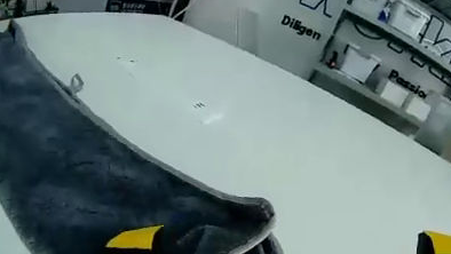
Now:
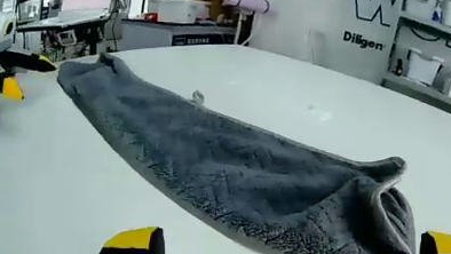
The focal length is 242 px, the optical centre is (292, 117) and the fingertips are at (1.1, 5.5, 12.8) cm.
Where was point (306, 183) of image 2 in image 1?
[139, 224]
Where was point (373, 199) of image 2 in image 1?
out of view
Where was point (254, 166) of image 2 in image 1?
[88, 193]
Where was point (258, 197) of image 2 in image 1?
[77, 240]
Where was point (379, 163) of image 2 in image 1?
[248, 201]
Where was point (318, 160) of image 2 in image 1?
[171, 187]
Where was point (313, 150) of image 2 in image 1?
[169, 171]
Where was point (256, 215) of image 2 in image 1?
out of view
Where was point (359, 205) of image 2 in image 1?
out of view
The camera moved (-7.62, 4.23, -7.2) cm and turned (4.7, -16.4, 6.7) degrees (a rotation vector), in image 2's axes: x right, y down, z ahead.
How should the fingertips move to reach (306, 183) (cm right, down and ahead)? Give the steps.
Same point in image 1: (139, 224)
Lens distortion: too large to triangulate
Depth ≈ 24.2 cm
Right of the camera ≈ 1.4 cm
Down from the camera ≈ 6.8 cm
From the fingertips = (right, down, depth) - fingertips = (1.4, 6.8, 24.2) - (1.1, 5.5, 12.8) = (0.3, 1.3, 11.4) cm
Is that point where the fingertips would close? no
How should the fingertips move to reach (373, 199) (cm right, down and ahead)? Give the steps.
Same point in image 1: out of view, so can't triangulate
Depth ≈ 18.0 cm
Right of the camera ≈ 6.6 cm
Down from the camera ≈ 6.7 cm
From the fingertips = (right, down, depth) - fingertips = (6.6, 6.7, 18.0) - (1.1, 5.5, 12.8) = (5.5, 1.2, 5.2) cm
Is that point where the fingertips would close? no
